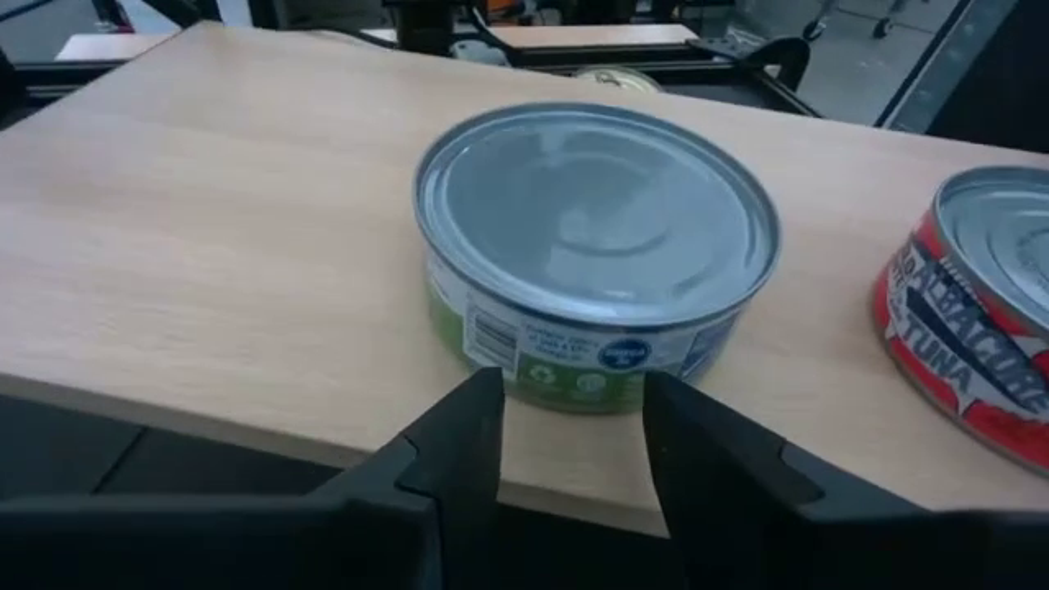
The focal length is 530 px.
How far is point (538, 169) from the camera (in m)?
0.129
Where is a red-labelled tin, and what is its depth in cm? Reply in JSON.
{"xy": [962, 281], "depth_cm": 11.9}
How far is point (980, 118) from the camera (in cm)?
113.8
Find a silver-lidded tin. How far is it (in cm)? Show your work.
Position in the image: (599, 223)
Edge pixels: (432, 147), (724, 342)
Size in pixels = √((724 − 432)² + (342 − 147)²) = 351 px
Actual size ≈ 8.0 cm
Depth = focal length × actual size ÷ size in pixels = 530 × 8.0 ÷ 351 = 12.1 cm
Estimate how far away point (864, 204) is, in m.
0.190
